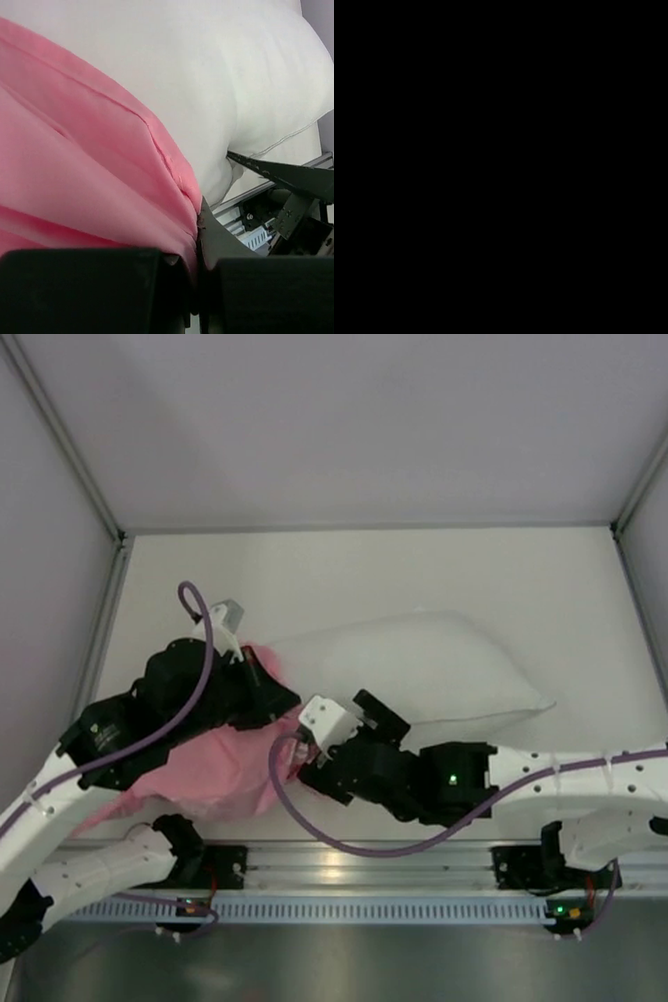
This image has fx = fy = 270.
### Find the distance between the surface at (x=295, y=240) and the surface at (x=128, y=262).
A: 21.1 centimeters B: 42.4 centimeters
A

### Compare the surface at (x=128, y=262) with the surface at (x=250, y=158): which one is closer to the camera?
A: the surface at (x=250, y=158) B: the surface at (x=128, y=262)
B

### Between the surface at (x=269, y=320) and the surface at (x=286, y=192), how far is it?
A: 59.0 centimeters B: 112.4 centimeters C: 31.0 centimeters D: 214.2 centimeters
A

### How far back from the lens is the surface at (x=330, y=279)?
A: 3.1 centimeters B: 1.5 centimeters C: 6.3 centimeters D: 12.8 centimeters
A

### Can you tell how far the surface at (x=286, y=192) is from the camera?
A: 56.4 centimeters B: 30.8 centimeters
A

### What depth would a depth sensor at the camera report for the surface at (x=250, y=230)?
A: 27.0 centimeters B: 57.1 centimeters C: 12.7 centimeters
B

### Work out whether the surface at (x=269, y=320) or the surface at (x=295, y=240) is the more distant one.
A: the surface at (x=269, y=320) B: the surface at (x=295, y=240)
B

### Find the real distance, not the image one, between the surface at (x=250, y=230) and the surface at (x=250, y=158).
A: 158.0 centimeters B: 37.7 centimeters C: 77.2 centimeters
B

